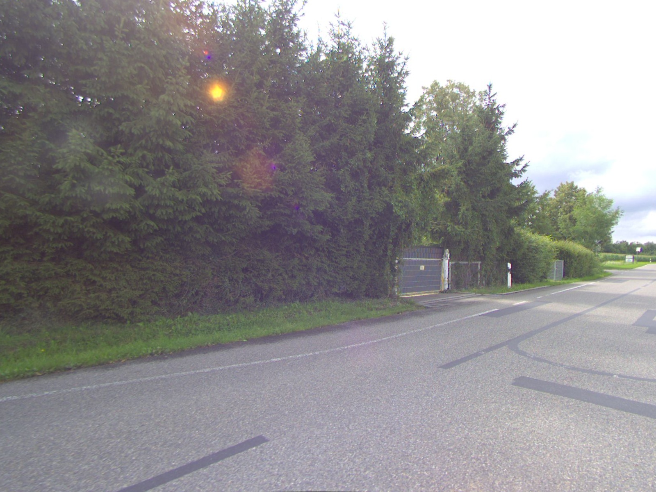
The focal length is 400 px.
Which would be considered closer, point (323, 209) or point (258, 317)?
point (258, 317)

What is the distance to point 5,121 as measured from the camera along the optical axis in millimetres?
6432

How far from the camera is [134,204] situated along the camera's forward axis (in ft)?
22.5

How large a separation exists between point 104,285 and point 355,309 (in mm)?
5836

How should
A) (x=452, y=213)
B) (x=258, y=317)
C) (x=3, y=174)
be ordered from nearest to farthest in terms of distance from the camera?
(x=3, y=174), (x=258, y=317), (x=452, y=213)

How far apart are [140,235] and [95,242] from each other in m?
0.73

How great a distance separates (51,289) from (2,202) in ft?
5.12

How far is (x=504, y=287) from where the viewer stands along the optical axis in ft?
56.1

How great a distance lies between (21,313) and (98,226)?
1840 millimetres

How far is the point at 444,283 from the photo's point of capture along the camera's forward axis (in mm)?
16748

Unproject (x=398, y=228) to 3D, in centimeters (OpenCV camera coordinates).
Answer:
(229, -53, 1309)

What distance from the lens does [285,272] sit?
10.6 metres

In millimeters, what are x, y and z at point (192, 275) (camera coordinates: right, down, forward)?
(-2933, 611, 8715)

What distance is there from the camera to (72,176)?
20.6 ft

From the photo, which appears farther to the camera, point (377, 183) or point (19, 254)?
point (377, 183)

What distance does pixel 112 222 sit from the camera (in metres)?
7.28

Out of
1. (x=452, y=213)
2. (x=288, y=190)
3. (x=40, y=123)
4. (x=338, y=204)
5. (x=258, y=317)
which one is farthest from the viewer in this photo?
(x=452, y=213)

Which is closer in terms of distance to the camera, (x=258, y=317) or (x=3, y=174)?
(x=3, y=174)

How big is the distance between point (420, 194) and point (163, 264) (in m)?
9.01

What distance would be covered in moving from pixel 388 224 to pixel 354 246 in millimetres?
1254

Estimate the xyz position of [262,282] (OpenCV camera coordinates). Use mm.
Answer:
(-1620, 873, 9973)

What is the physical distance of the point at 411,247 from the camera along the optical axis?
47.0 feet

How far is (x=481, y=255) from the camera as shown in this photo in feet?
62.5
